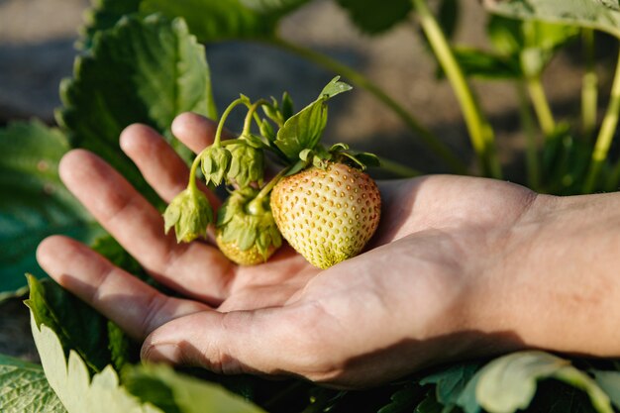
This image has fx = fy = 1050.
**Question:** please estimate depth for the green leaf at x=135, y=87
In inches, please. Digits only.
**Answer:** 15.9

**Question:** I need to know which of the point at x=84, y=134 and the unripe strawberry at x=327, y=212 is farther from the camera.
**Answer:** point at x=84, y=134

**Question:** So how far away from us is the point at x=352, y=210 in this picture? In inches, please. Digits only.
**Answer:** 12.7

**Question:** Give me the range from the camera to the point at x=393, y=298. In inches, please. Digits only.
**Answer:** 11.7

**Question:** From the camera, how far is the point at x=137, y=92? In inches, please. Digits only.
**Answer:** 15.9

**Question:** I need the actual distance from the unripe strawberry at x=327, y=212 to the green leaf at x=135, y=87, not the on-screen one. In inches, please. Digits only.
**Answer:** 4.8

